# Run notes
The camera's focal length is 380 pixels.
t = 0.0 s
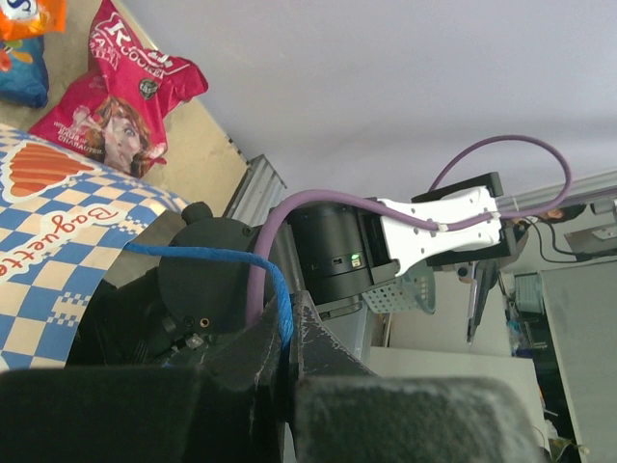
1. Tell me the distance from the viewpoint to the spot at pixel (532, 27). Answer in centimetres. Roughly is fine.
54 centimetres
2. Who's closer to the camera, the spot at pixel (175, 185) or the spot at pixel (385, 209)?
the spot at pixel (385, 209)
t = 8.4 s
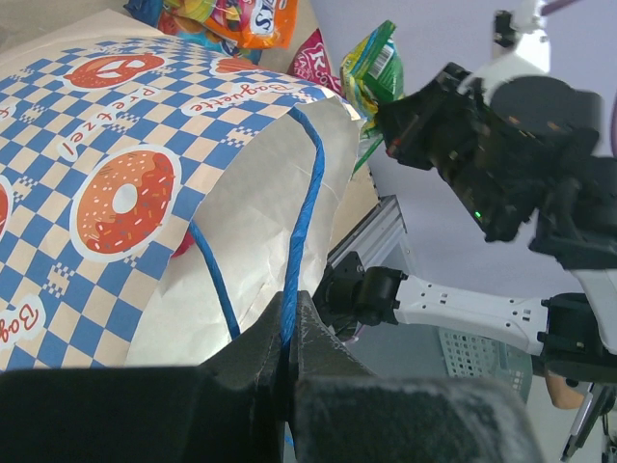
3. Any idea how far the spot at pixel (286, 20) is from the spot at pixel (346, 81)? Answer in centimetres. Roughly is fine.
14 centimetres
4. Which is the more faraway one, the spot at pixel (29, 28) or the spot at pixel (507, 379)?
the spot at pixel (507, 379)
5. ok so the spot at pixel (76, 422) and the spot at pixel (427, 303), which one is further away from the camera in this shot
the spot at pixel (427, 303)
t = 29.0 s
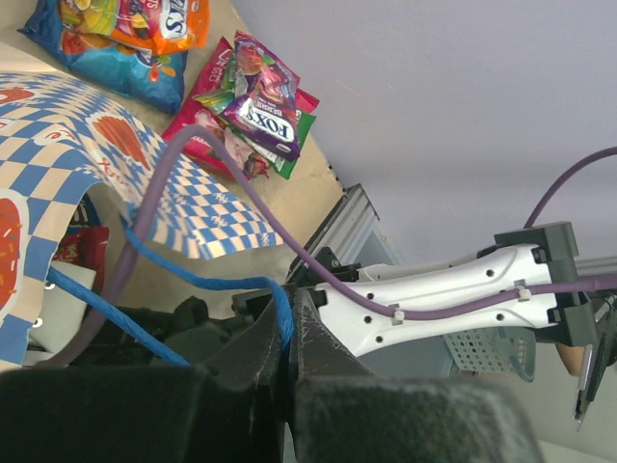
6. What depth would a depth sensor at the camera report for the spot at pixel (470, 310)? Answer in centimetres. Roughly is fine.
29 centimetres
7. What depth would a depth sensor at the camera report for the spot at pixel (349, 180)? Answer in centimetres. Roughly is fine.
83 centimetres
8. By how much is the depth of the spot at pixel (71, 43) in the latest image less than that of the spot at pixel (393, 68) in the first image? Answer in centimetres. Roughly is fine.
22 centimetres
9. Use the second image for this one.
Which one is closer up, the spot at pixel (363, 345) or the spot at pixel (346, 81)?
the spot at pixel (346, 81)
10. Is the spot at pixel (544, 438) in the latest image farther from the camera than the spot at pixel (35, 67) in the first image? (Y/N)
Y
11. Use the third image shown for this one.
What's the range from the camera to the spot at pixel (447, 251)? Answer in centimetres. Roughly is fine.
83 centimetres
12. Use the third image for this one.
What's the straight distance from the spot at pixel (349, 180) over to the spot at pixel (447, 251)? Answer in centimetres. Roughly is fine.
27 centimetres
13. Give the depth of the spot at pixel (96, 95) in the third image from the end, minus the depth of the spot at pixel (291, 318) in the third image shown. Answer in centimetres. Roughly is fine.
34 centimetres
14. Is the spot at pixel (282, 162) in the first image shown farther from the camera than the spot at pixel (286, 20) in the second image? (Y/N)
Y
